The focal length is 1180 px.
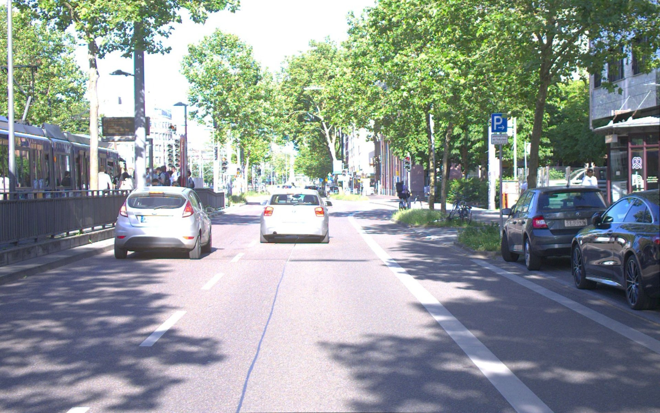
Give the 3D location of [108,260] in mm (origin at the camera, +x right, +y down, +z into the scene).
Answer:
(-4218, 1116, 22653)

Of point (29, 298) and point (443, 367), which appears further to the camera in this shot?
point (29, 298)

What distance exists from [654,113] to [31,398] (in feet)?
153

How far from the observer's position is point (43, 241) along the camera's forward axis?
22271mm

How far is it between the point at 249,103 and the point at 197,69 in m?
4.28

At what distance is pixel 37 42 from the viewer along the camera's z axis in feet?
234

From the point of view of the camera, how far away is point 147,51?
37.5m

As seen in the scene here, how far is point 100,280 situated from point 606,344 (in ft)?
30.1

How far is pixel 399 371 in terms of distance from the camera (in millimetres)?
9634

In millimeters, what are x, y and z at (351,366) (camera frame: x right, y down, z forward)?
(205, 1408, 10205)

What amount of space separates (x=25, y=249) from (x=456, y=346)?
35.2ft

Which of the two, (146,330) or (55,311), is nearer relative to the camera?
(146,330)

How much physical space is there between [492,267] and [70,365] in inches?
524

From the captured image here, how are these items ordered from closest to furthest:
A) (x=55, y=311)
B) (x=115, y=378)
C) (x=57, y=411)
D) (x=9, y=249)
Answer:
(x=57, y=411), (x=115, y=378), (x=55, y=311), (x=9, y=249)

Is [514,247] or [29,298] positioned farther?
[514,247]

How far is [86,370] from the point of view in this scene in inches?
383

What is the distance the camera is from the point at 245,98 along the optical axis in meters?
75.7

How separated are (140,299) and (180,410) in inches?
296

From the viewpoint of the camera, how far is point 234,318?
13393 millimetres

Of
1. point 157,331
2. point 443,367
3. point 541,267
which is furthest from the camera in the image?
point 541,267

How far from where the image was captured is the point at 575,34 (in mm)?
26552

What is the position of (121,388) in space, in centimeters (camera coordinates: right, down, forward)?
(-156, 139, 890)

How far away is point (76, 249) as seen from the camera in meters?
23.9
